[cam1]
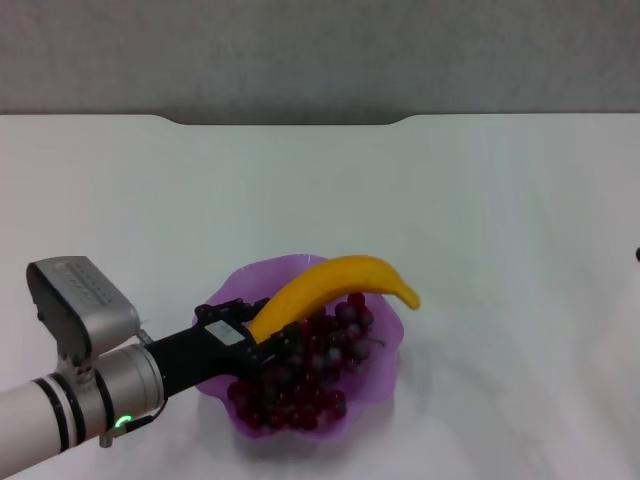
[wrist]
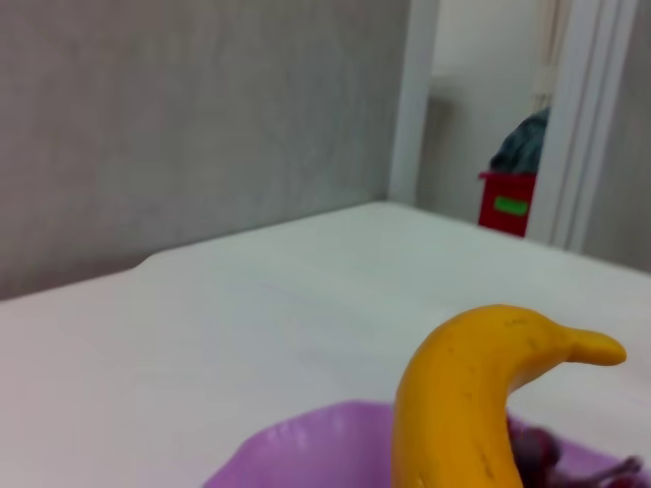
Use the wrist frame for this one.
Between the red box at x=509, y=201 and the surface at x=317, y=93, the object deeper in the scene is the red box at x=509, y=201.
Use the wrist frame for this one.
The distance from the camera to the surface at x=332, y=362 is 52.2 cm.
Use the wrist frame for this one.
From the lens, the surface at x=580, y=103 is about 101.8 cm away.
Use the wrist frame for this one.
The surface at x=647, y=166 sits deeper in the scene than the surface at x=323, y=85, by 28.7 cm.
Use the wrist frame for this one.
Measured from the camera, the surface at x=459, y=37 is 196.2 cm away.
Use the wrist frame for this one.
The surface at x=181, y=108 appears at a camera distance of 70.4 cm.
